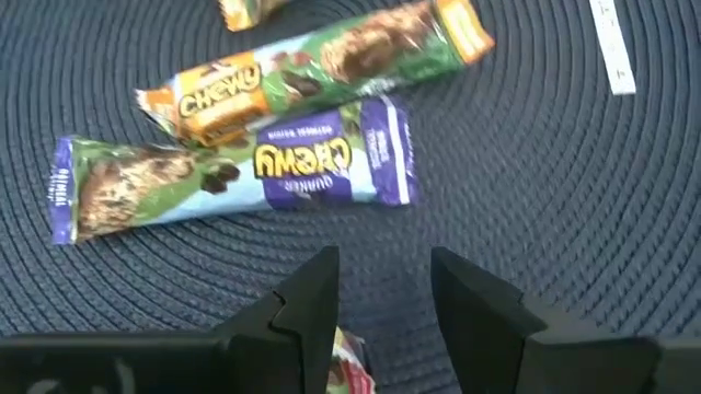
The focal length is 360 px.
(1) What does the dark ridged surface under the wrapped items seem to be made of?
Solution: Woven cord or fabric
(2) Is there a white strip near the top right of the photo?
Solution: Yes, there is
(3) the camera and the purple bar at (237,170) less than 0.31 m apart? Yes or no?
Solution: yes
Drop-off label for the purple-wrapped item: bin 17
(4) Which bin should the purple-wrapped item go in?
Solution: Bin 17
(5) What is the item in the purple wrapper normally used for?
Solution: Eating as a snack
